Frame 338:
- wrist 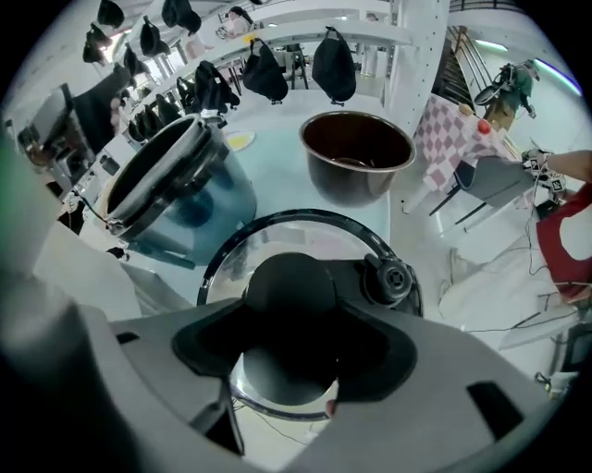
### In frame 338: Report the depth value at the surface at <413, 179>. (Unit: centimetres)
Roughly 102.3 cm.

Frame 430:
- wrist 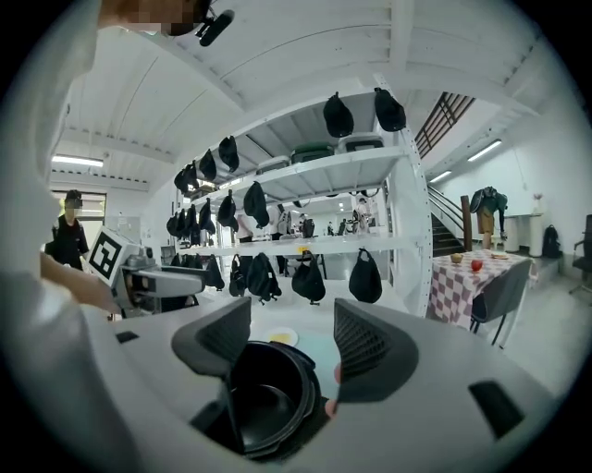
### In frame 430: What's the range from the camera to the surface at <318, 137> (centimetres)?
Roughly 101.0 cm.

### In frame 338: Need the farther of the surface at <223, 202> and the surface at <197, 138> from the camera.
The surface at <223, 202>.

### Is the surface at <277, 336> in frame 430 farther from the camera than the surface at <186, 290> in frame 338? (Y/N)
Y.

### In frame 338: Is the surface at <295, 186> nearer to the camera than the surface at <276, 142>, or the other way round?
The surface at <295, 186>.

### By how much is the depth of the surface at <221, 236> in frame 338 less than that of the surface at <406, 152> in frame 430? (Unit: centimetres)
26.8 cm.

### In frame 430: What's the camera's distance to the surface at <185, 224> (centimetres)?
Roughly 99.0 cm.

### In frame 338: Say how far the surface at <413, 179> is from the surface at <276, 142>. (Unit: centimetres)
Roughly 131.3 cm.

